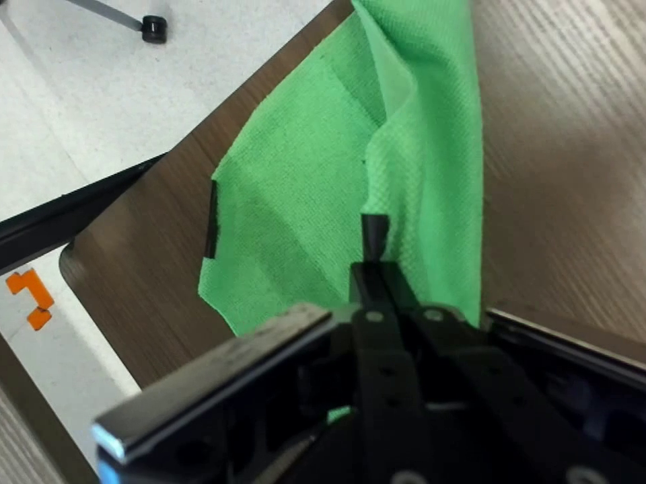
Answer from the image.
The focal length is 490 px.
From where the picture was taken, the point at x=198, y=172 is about 0.31 m away.
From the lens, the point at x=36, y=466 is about 0.20 m away.
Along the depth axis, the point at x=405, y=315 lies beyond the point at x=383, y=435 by 0.05 m.
